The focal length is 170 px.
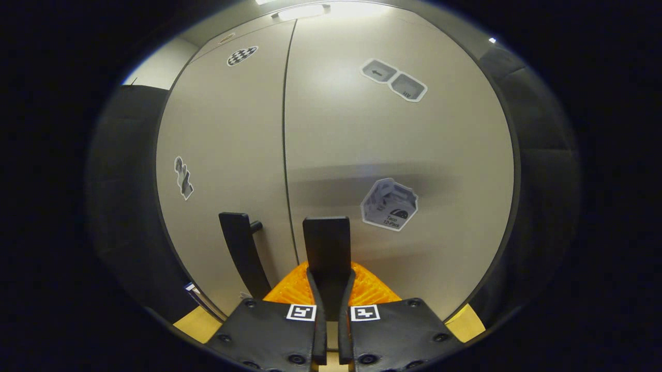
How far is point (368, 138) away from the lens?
0.128 meters

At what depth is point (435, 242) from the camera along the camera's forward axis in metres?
0.135

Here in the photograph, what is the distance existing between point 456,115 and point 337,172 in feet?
0.445

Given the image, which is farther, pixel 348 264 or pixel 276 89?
pixel 276 89

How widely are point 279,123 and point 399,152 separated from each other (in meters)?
0.109

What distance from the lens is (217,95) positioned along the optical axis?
138 mm

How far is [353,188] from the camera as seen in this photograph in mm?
136

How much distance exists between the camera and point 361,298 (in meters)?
0.075

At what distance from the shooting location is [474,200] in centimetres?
12.4

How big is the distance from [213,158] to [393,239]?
0.211m

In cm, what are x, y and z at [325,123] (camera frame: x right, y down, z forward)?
(-0.6, -6.4, 13.0)

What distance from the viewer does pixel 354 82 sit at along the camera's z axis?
121mm

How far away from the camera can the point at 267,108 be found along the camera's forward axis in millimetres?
134

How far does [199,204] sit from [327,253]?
0.176 m

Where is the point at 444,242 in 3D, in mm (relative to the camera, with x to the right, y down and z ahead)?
(114, 61, 134)

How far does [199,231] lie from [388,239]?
0.237 metres

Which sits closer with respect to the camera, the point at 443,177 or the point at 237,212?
the point at 443,177

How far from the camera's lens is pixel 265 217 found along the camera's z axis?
15.0 centimetres

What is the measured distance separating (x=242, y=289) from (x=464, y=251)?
300 mm

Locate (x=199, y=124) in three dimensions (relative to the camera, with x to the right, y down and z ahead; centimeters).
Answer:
(-17.0, -9.6, 14.6)

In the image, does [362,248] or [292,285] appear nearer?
[292,285]
